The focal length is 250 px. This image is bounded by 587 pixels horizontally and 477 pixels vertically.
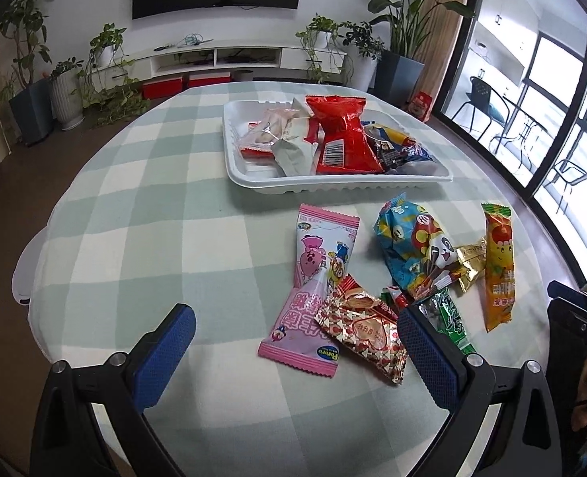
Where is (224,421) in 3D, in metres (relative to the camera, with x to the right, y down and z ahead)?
(-0.041, 0.108, 0.111)

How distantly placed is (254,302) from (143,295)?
8.4cm

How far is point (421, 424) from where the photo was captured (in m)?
0.12

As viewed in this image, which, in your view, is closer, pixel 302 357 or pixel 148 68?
pixel 302 357

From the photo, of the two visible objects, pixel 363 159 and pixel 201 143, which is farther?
pixel 201 143

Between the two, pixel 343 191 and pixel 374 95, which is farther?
pixel 374 95

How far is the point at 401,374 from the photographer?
0.13 meters

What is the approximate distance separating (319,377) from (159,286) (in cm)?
12.8

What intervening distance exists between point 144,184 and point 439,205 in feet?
1.14

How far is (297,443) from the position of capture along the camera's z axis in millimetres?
107

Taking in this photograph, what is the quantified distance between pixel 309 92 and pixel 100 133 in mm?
1609

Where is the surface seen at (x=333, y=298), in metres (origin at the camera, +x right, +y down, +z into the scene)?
(0.026, 0.039, 0.154)

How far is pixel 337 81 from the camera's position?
1.85m

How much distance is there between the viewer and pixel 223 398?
120 millimetres

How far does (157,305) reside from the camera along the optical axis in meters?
0.15

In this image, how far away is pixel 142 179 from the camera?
9.03 inches

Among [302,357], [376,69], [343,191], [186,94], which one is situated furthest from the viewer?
[376,69]

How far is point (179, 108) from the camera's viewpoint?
1.152 ft

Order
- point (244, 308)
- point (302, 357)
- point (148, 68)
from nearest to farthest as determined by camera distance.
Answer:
point (302, 357)
point (244, 308)
point (148, 68)

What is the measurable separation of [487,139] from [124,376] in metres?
3.18

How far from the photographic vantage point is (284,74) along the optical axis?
6.158ft

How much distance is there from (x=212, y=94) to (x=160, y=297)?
40.4 centimetres

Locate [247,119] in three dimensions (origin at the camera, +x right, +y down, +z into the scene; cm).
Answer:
(-6.8, -17.4, 32.9)
